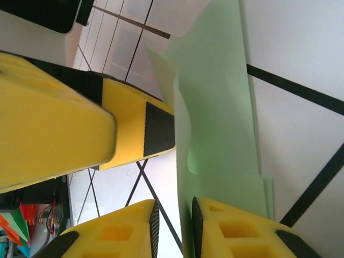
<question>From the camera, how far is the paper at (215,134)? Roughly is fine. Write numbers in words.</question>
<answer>one hundred eleven millimetres</answer>
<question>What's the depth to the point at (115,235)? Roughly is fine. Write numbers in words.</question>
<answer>seventy-two millimetres</answer>
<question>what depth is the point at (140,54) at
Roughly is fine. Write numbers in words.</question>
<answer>two hundred seven millimetres</answer>
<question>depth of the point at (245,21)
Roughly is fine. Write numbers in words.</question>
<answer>one hundred five millimetres</answer>
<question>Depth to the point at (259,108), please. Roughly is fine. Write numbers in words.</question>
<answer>ninety-two millimetres</answer>
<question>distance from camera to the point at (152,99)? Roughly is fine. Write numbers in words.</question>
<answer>one hundred twenty-five millimetres</answer>
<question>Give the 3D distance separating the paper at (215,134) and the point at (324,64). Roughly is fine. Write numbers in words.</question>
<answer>fifty-five millimetres</answer>
